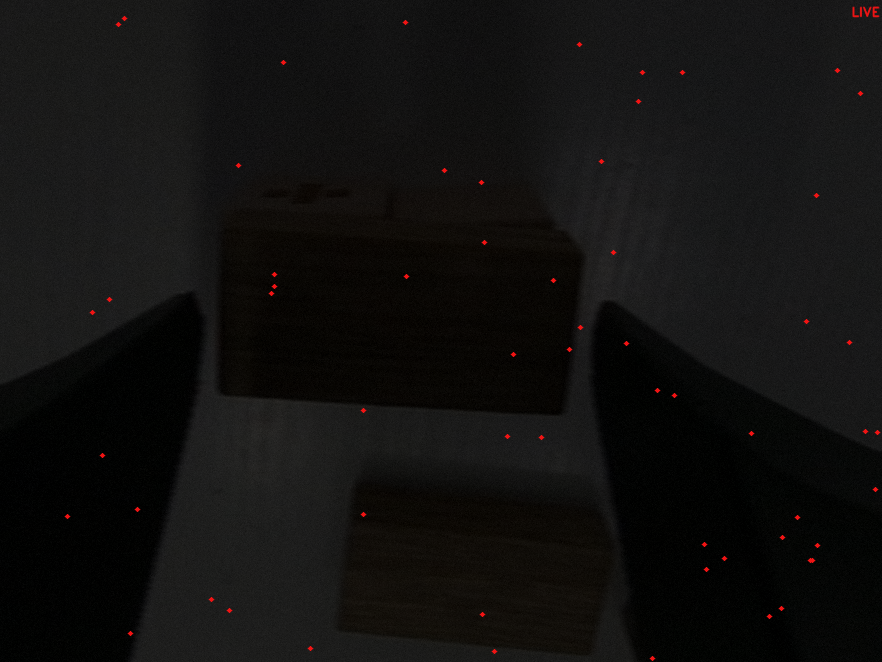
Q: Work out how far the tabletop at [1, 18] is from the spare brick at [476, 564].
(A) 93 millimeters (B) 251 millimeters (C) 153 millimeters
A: C
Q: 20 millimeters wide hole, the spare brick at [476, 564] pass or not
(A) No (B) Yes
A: A
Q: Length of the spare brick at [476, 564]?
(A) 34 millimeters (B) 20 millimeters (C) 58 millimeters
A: C
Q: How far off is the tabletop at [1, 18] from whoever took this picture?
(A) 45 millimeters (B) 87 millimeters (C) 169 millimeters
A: C
